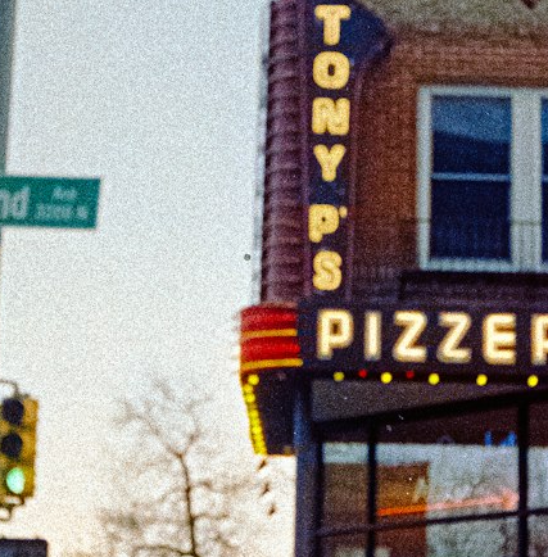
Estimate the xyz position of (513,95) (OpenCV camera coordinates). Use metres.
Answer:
(2.16, -1.65, 16.35)

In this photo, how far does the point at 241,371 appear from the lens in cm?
1512

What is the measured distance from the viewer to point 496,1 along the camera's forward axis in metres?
16.4

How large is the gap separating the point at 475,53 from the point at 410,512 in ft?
13.6

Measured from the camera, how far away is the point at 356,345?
48.3ft

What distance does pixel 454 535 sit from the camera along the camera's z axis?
15476 mm

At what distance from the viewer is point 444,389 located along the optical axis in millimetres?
15713

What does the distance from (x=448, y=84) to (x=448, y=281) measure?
1841 millimetres

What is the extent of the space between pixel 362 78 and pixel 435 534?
4.04 m

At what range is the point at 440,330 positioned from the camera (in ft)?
48.1

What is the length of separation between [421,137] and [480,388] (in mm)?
2348

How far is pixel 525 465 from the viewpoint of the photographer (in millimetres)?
15316

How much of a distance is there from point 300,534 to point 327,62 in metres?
4.11

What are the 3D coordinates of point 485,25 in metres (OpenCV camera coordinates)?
(1.91, -2.29, 16.39)

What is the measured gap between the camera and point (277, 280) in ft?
51.6

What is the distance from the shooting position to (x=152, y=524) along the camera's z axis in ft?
89.1

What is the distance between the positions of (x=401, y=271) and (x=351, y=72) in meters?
1.79

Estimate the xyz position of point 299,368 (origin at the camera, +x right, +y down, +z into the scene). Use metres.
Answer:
(0.21, 0.73, 14.74)
